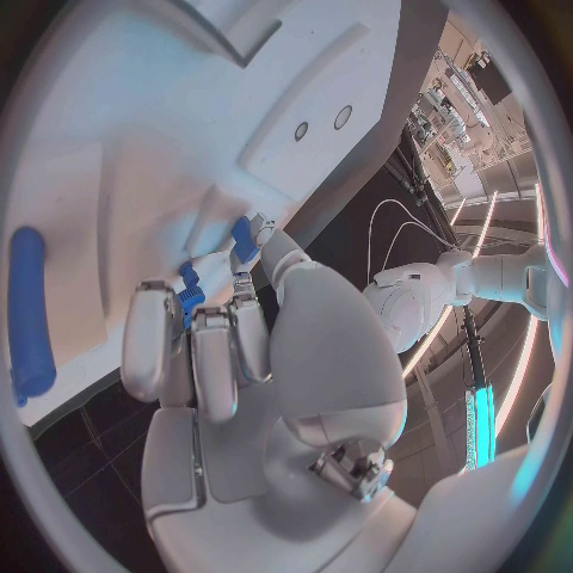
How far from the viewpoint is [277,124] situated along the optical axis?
0.247ft

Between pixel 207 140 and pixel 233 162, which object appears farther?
pixel 233 162

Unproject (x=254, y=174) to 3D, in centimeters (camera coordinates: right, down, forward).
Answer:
(-1.8, -6.0, 9.9)

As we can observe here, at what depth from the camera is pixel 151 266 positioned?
91 millimetres

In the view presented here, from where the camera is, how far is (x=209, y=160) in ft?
0.23

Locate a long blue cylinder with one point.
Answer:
[29, 313]

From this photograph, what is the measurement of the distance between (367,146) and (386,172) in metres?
0.45

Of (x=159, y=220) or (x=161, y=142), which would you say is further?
(x=159, y=220)

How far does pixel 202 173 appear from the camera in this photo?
0.07 metres

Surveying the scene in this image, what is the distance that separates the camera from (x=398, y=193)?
515 mm

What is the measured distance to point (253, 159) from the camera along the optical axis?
8.7 centimetres

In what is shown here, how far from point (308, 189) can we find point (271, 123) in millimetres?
114

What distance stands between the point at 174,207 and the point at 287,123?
0.08 metres

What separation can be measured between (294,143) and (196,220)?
0.08 m

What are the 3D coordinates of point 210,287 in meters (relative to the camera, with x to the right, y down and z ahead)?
(-0.098, 0.001, 0.211)

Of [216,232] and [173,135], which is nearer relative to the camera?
[173,135]

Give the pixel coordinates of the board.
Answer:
(108, 143)

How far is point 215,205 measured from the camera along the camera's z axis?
0.10 m

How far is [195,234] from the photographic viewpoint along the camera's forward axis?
0.10 metres
